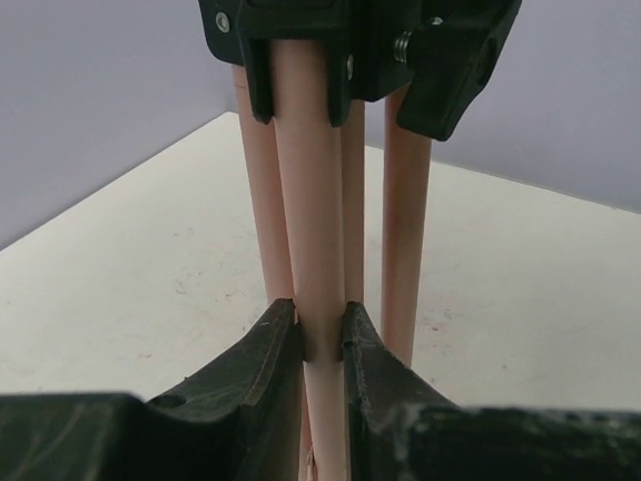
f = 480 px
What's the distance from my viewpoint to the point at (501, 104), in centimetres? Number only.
59.2

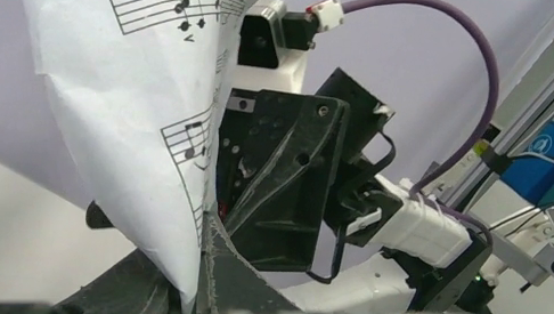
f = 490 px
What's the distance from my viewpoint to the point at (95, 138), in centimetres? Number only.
8.2

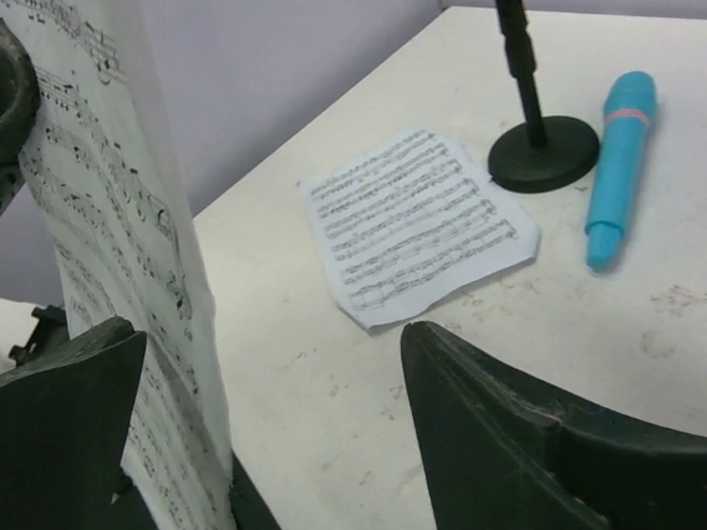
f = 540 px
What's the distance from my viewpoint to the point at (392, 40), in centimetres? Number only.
94.0

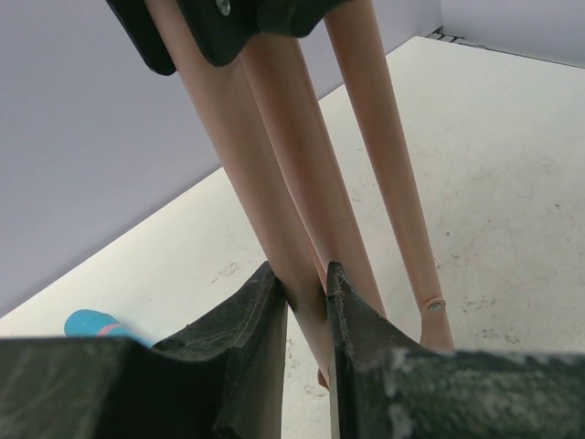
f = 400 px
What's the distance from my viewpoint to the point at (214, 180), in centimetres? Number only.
61.9

